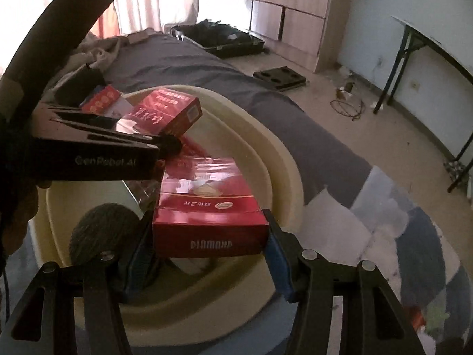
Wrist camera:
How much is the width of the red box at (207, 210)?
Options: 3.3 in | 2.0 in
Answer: 2.0 in
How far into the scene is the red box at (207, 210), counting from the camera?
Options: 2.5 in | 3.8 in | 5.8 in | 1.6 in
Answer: 3.8 in
